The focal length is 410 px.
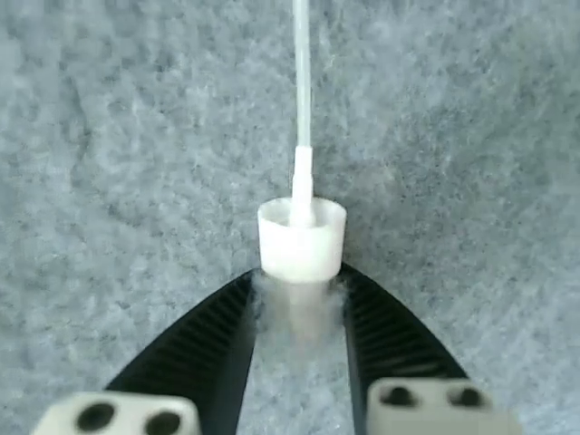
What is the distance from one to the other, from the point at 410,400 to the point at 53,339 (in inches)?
4.23

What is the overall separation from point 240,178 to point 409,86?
0.170 ft

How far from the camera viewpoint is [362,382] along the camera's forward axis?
0.085 m

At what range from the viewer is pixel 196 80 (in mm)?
100

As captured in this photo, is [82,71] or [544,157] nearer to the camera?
[82,71]

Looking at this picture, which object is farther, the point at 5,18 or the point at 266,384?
the point at 266,384

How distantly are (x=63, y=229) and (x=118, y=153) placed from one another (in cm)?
2.7

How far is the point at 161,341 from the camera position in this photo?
3.83 inches

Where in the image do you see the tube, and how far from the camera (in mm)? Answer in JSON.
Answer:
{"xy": [301, 82], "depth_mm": 105}

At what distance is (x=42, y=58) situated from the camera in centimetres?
9.3

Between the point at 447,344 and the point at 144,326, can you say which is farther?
the point at 447,344

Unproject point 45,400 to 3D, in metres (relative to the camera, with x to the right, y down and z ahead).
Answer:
(-0.081, 0.061, 0.137)

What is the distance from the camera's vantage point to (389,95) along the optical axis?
0.110m

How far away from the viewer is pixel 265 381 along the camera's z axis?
0.491ft

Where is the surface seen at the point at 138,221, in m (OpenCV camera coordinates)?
(-0.042, 0.001, 0.114)

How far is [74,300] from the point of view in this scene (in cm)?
12.1

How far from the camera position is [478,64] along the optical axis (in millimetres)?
110
